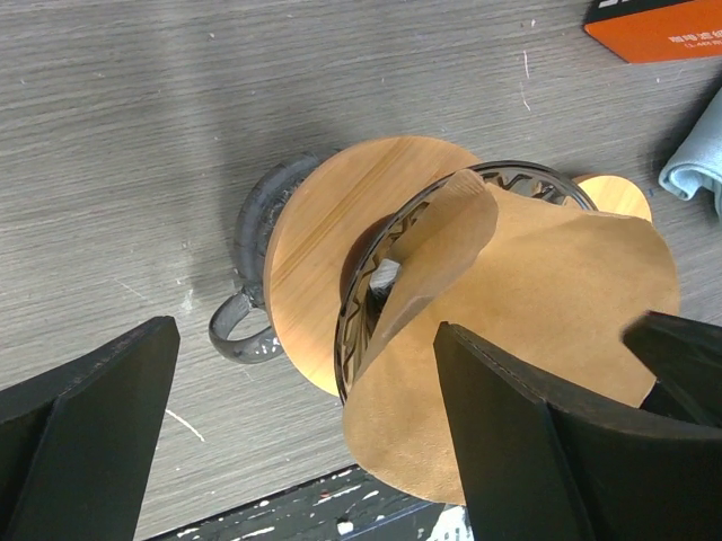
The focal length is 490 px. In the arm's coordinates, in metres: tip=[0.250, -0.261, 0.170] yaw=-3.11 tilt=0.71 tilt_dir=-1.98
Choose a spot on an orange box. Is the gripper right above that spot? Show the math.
Orange box: pixel (654, 30)
Spot straight below the gripper: (263, 291)
Gap right in the image ≈ 0.259 m
Gap up in the image ≈ 0.126 m
Image right, in the arm's axes = (cos(yaw), sin(yaw)) = (cos(-3.11), sin(-3.11)) = (-1.000, -0.032)
Image up, in the arm's axes = (-sin(yaw), cos(yaw)) = (0.032, -1.000)
Move = gap right × image right + gap up × image up = 0.259 × (-1.000, -0.032) + 0.126 × (0.032, -1.000) = (-0.255, -0.134) m
New position = tip + move = (0.250, -0.261) + (-0.255, -0.134) = (-0.005, -0.395) m
Distance to move = √((-0.255)² + (-0.134)²) = 0.288 m
Lined up (within 0.02 m)? 0.288 ≥ 0.02, so no
